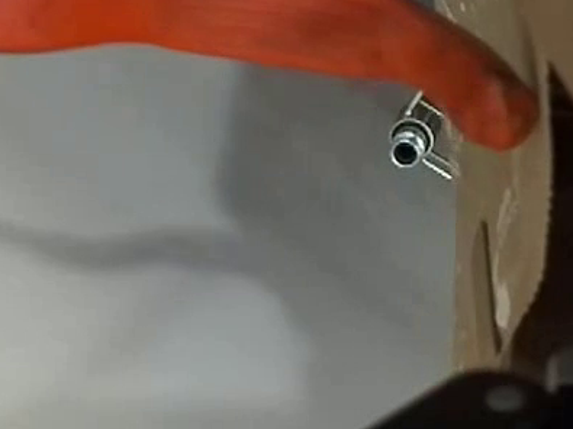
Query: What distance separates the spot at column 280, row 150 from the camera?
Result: 873 mm.
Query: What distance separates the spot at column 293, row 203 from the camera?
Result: 822 mm.
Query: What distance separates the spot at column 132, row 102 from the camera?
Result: 778 mm.
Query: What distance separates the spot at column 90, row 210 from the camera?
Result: 661 mm.
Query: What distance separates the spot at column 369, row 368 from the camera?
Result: 729 mm.
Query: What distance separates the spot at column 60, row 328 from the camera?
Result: 578 mm.
